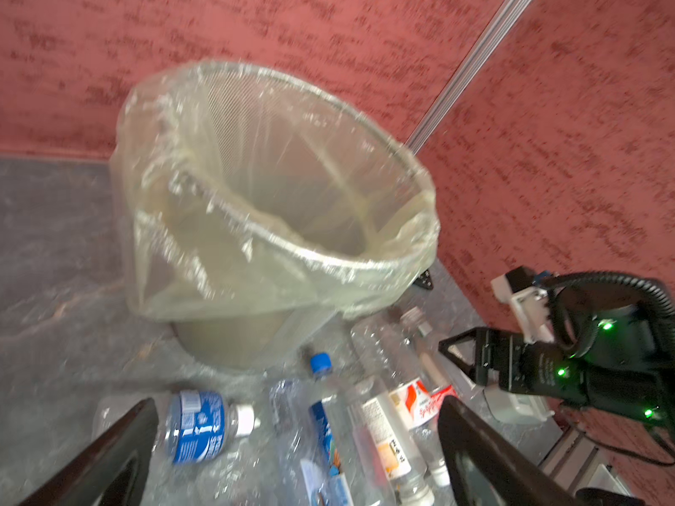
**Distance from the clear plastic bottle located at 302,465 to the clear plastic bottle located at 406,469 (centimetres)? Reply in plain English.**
distance from the clear plastic bottle located at 406,469 to the clear plastic bottle located at 302,465 is roughly 13.1 cm

